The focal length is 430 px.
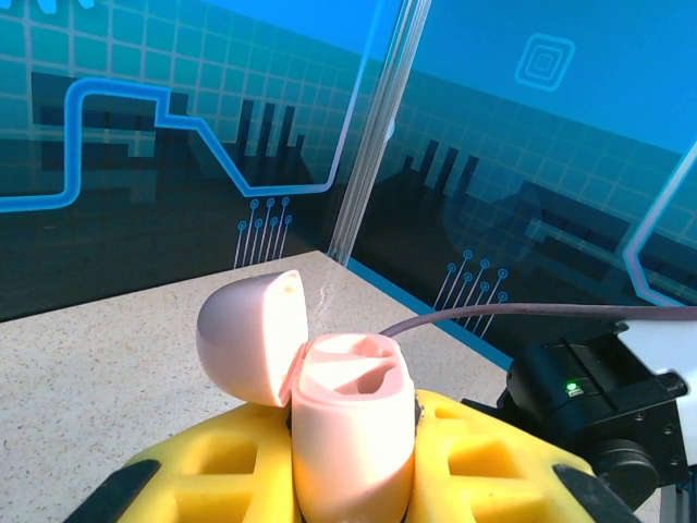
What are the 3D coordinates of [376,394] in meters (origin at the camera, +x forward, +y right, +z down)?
(0.064, 0.004, 0.020)

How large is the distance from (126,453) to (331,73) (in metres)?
0.632

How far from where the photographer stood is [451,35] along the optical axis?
0.756 metres

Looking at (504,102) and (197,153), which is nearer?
(197,153)

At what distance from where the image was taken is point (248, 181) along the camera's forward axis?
0.703 m

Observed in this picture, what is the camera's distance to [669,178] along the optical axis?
0.599 metres

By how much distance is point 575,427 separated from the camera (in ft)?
0.652

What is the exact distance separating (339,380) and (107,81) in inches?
21.22

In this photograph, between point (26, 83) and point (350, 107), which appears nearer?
point (26, 83)

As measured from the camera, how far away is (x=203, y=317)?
0.238 ft

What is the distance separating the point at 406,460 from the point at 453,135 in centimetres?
79.0

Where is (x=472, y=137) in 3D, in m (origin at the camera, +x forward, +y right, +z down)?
(0.766, 0.224, -0.223)

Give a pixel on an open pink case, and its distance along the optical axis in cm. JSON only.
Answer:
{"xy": [349, 425], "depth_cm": 6.0}

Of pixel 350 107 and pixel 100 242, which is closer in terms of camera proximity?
pixel 100 242

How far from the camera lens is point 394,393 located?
6.4cm

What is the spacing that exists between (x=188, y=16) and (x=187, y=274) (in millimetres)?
376

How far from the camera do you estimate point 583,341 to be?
0.807 feet

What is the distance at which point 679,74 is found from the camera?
574mm
